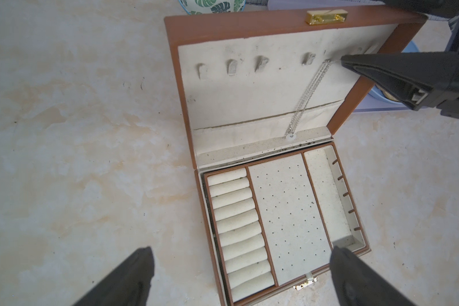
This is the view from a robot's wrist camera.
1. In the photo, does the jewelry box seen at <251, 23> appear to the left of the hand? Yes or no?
No.
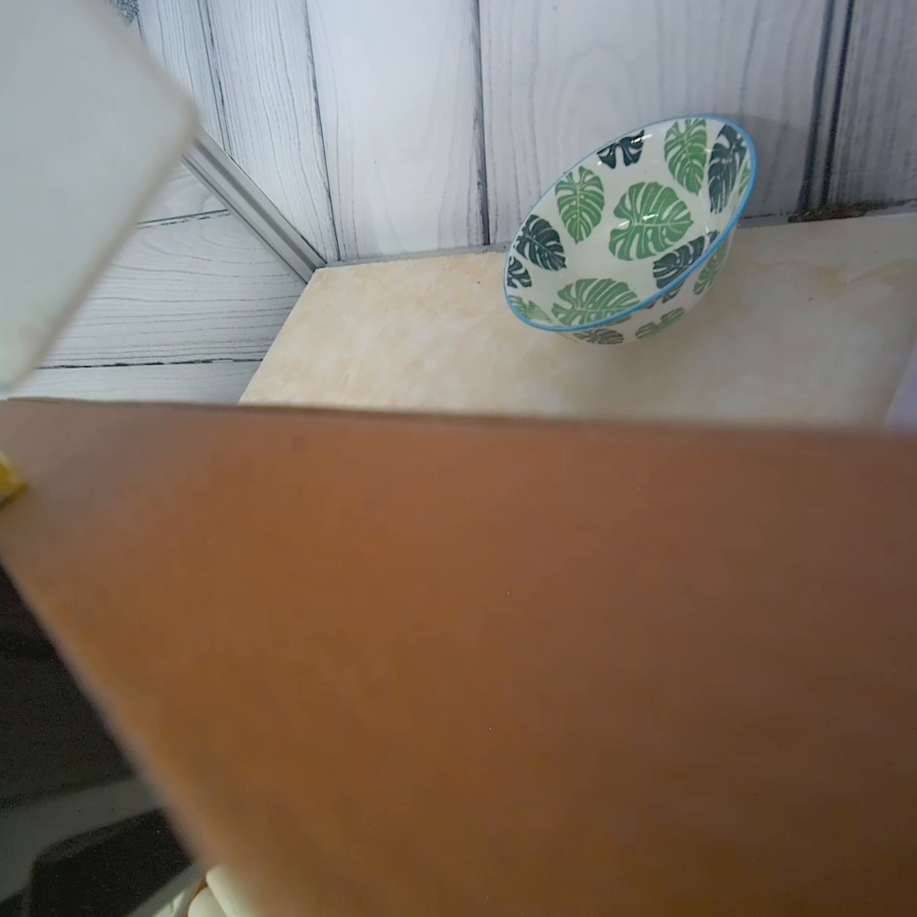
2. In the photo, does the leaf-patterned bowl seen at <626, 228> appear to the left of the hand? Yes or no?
No.
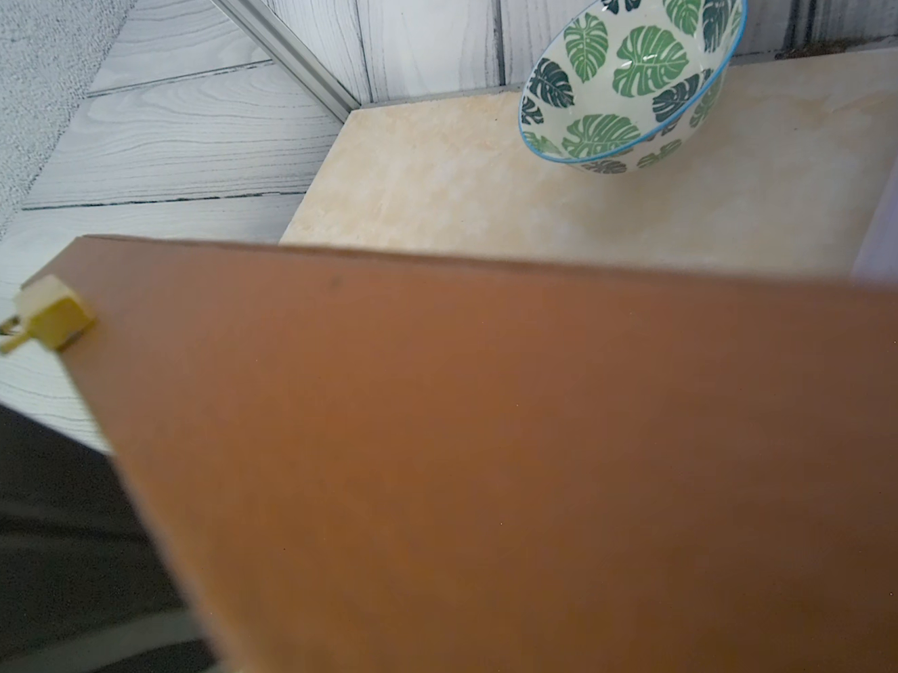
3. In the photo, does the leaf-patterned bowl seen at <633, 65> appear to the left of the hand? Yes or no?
No.
